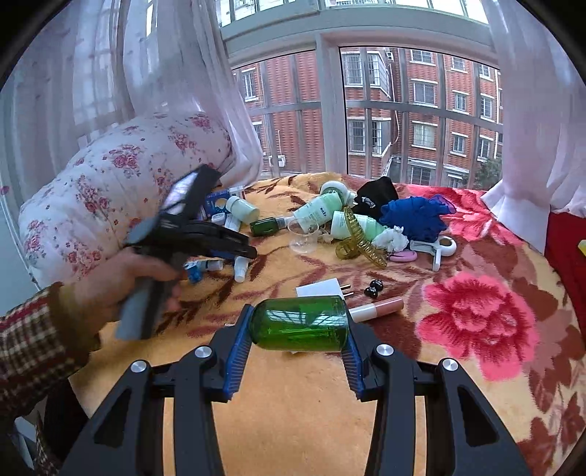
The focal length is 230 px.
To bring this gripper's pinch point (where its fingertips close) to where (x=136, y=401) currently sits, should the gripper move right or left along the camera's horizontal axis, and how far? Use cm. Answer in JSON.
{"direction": "left", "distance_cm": 5.1}

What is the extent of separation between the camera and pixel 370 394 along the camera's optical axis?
6.4cm

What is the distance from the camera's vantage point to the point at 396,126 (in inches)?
20.37

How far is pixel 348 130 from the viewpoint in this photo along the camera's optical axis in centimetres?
58.6

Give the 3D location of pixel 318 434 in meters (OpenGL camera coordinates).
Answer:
(0.019, -0.149, -0.141)

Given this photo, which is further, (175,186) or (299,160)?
(299,160)

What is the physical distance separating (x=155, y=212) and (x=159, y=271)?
351mm

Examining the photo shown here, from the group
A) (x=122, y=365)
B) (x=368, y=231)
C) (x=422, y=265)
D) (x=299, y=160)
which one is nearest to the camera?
(x=122, y=365)

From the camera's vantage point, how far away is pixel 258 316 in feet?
0.338

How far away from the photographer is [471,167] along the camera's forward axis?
1.531ft

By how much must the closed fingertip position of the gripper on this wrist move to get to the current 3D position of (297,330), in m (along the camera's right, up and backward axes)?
(0.000, 0.002, 0.032)

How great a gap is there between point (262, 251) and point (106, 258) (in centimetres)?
35.4

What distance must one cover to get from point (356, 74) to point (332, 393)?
0.706 metres

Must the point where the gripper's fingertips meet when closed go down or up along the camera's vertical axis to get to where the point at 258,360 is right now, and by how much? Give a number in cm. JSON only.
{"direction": "down", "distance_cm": 7.6}

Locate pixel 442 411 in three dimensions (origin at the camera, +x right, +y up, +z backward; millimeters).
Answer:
(48, -52, -48)

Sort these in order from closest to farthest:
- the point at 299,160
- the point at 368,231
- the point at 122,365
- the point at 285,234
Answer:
the point at 122,365
the point at 368,231
the point at 285,234
the point at 299,160

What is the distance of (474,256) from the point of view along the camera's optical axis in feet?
0.965

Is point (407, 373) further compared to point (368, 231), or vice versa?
point (368, 231)

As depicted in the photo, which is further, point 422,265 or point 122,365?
point 422,265

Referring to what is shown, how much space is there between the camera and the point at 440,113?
42.7 cm

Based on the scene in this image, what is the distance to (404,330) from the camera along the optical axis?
22.6cm

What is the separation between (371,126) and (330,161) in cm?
18.9

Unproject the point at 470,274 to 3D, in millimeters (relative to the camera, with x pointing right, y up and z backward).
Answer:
(269, -32, -267)

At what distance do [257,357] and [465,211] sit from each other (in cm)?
49.2

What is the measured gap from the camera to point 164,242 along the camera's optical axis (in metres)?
0.195

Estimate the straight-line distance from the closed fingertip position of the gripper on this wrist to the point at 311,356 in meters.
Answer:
0.115

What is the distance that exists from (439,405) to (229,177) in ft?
2.215
